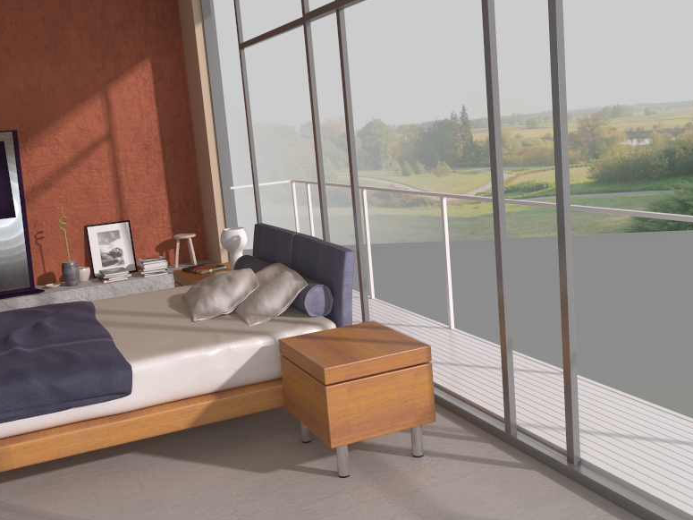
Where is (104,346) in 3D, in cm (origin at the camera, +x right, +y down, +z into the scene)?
(-131, 47, 426)

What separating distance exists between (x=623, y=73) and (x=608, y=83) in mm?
475

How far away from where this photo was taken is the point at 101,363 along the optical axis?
3.94 metres

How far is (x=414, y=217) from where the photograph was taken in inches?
984

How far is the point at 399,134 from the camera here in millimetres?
24626

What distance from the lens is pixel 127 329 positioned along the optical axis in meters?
4.65

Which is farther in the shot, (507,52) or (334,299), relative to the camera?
(507,52)

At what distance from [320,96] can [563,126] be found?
2225 centimetres

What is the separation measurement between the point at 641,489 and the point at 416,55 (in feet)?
72.0

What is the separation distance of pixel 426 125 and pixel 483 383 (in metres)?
20.3

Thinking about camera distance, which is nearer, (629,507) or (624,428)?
(629,507)

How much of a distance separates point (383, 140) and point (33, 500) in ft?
71.2

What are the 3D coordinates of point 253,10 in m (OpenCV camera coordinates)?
(-2.96, -7.92, 25.08)

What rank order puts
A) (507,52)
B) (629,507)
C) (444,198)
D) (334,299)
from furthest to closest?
1. (507,52)
2. (444,198)
3. (334,299)
4. (629,507)

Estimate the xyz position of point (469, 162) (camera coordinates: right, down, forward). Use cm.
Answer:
(373, -297, 2422)

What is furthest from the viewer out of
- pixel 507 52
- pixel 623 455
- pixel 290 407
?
pixel 507 52

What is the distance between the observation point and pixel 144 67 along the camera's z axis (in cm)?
831

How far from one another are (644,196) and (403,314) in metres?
18.7

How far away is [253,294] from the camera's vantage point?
4768 mm

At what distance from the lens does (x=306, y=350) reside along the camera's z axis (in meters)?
3.93

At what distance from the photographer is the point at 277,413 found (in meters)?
4.69

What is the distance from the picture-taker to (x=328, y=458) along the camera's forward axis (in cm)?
400
